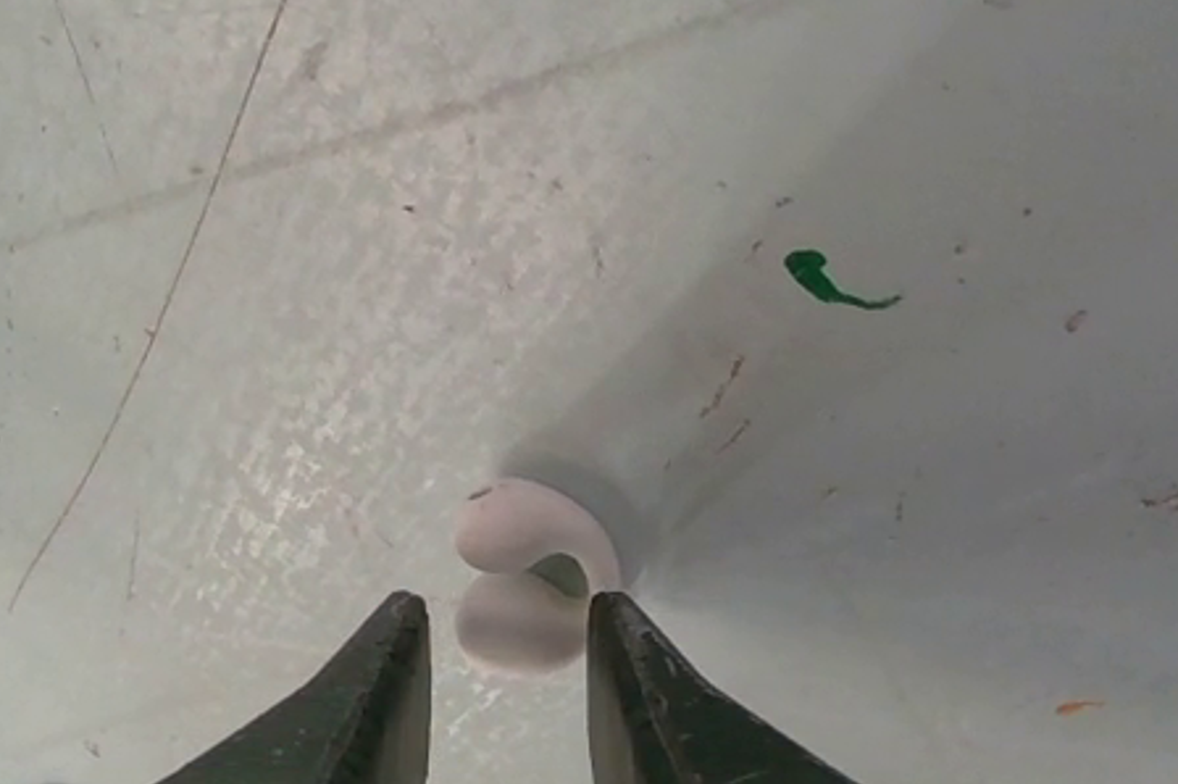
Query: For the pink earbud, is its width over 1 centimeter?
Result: Yes.
